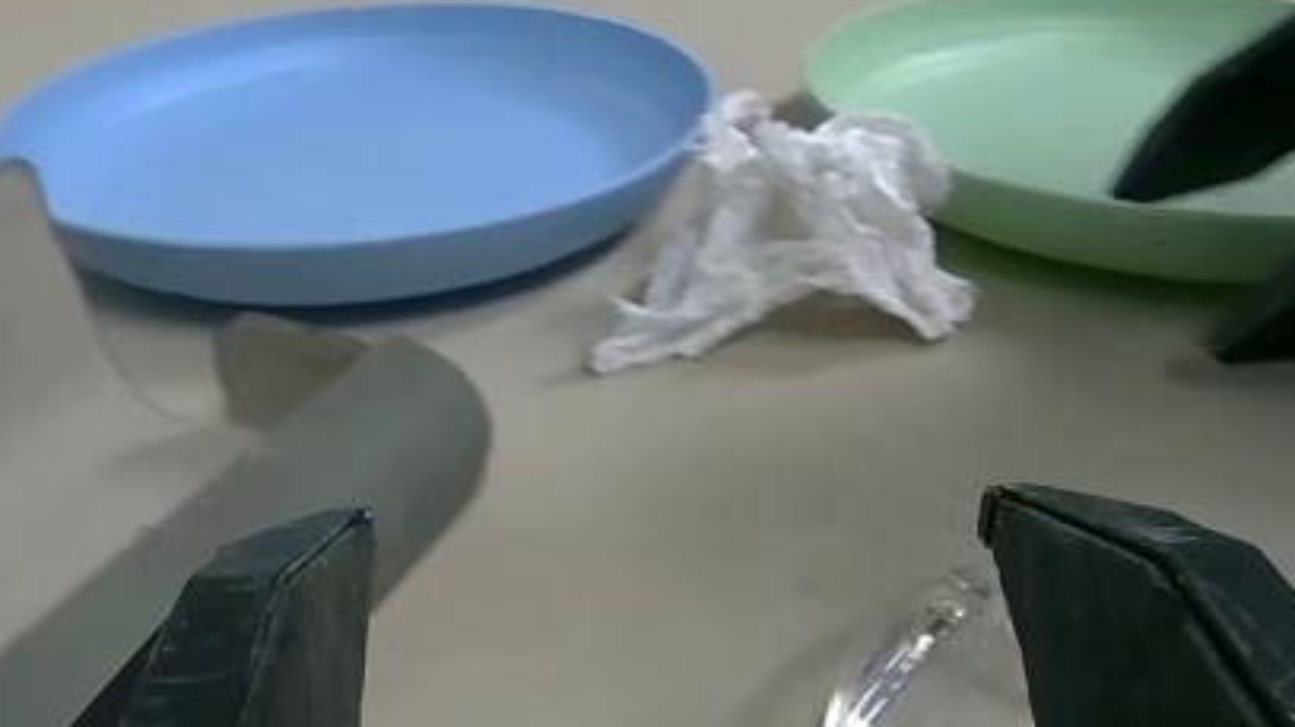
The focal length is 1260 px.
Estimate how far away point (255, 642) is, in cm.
7.4
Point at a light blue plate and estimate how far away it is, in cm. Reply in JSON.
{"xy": [560, 125], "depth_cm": 37.5}
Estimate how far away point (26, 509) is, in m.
0.217
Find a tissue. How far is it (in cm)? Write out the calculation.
Location: (804, 214)
Opposite edges: (756, 98), (778, 306)
Span in pixels = sqrt((778 - 756)^2 + (306 - 98)^2) = 209 px
Real span ≈ 4.6 cm
Distance from the camera = focal length * real span / span in pixels = 1260 * 4.6 / 209 = 27.7 cm
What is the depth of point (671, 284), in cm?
27.4
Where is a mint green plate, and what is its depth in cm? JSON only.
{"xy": [969, 65], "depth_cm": 40.5}
